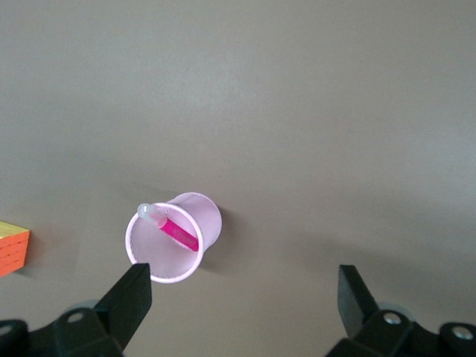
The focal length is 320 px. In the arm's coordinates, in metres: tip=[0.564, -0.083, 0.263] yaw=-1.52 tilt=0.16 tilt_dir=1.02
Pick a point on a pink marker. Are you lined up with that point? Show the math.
Pink marker: pixel (146, 211)
Going straight down, the gripper lands at: (283, 210)
Offset right in the image ≈ -0.133 m
Offset up in the image ≈ 0.014 m
Image right, in the arm's axes = (cos(yaw), sin(yaw)) = (cos(-1.52), sin(-1.52)) = (0.051, -0.999)
Image up, in the arm's axes = (-sin(yaw), cos(yaw)) = (0.999, 0.051)
Move = offset right × image right + offset up × image up = -0.133 × (0.051, -0.999) + 0.014 × (0.999, 0.051) = (0.007, 0.134) m
Target = tip + move = (0.564, -0.083) + (0.007, 0.134) = (0.571, 0.051) m
Distance to move = √(0.007² + 0.134²) = 0.134 m
Lined up (within 0.02 m)? 0.134 ≥ 0.02, so no
